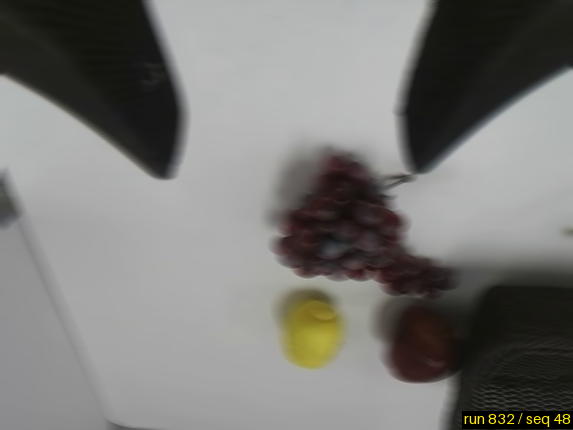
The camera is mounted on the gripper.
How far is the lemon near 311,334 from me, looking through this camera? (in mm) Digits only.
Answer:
442
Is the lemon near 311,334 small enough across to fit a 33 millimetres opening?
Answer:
Nope.
